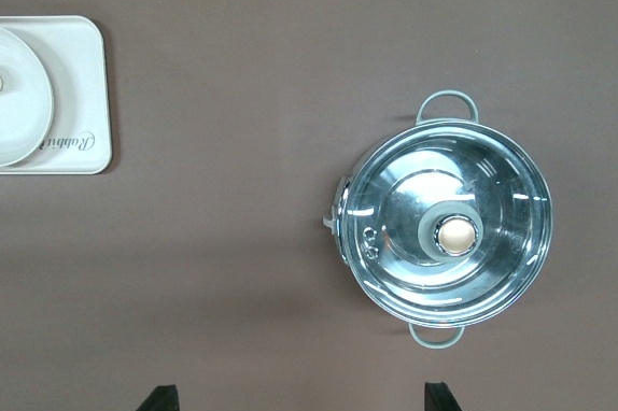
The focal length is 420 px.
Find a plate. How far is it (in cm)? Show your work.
Pixel: (17, 113)
Edges: (18, 37), (18, 161)
Apparent size = 161 - 37 = 124 px
True size ≈ 17.8 cm
Depth = focal length × true size / apparent size = 420 × 17.8 / 124 = 60.3 cm
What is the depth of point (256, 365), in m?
0.657
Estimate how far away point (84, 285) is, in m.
0.651
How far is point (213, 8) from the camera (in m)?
0.579
